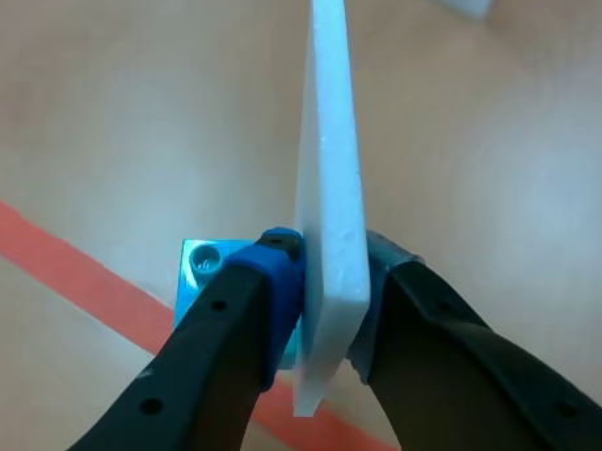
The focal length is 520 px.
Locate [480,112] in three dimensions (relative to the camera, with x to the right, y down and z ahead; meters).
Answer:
(0.094, -0.060, 0.277)

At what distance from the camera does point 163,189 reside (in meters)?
0.238

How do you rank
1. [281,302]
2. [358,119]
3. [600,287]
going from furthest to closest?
[358,119], [600,287], [281,302]

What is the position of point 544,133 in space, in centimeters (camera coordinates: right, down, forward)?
(12.6, -4.8, 27.1)

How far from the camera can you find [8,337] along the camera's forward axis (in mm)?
197

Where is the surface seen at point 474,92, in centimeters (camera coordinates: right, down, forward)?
(9.4, -7.2, 28.4)

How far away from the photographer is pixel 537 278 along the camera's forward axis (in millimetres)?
226

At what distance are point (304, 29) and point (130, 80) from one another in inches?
4.14

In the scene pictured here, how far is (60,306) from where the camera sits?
205mm

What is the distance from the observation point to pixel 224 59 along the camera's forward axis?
286 mm

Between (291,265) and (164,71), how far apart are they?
0.667ft

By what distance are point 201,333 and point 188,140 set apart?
0.608 feet

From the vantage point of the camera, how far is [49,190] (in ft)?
0.766

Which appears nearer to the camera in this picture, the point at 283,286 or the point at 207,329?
the point at 207,329

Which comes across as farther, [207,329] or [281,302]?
[281,302]

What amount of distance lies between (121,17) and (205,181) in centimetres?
13.3

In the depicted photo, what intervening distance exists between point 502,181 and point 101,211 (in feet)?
0.621

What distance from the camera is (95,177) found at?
239 millimetres

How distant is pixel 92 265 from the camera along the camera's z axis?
0.706 feet

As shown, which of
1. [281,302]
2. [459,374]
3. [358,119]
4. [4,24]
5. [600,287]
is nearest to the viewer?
[459,374]

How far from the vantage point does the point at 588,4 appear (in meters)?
0.333

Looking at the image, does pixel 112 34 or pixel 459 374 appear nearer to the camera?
pixel 459 374

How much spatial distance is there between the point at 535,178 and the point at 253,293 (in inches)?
8.03
